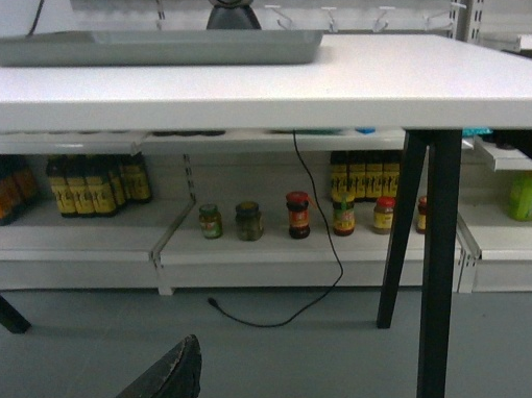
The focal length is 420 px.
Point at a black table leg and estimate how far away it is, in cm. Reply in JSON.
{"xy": [445, 141], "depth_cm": 52.3}
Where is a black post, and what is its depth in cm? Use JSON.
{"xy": [406, 185], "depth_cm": 85.0}
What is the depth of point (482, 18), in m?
1.293
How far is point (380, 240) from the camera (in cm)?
129.1
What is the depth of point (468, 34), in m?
1.316
